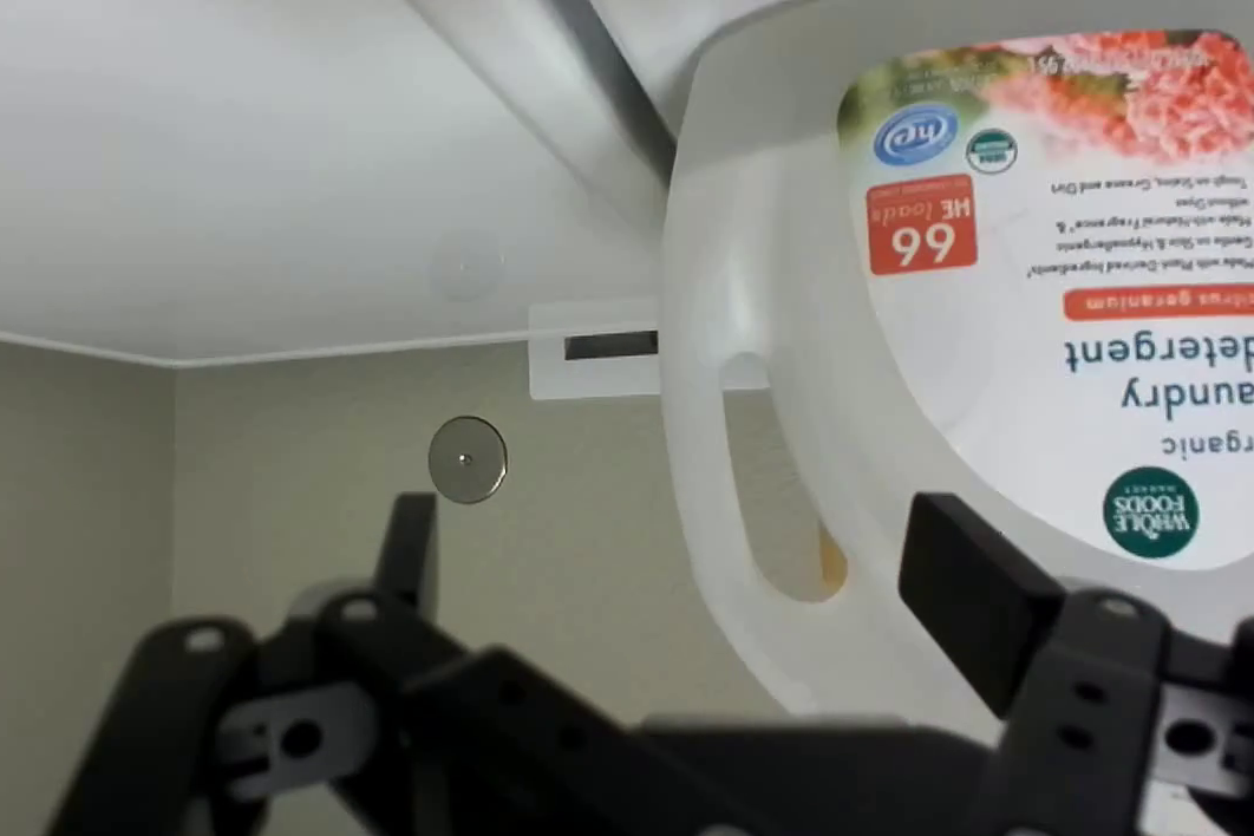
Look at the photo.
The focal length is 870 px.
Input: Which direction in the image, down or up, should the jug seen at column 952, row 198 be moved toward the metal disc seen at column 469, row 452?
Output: down
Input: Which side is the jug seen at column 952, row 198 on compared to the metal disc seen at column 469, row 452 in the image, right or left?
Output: right
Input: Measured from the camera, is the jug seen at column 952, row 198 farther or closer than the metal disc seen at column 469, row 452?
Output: closer
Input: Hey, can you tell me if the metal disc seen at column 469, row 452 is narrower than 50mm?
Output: no
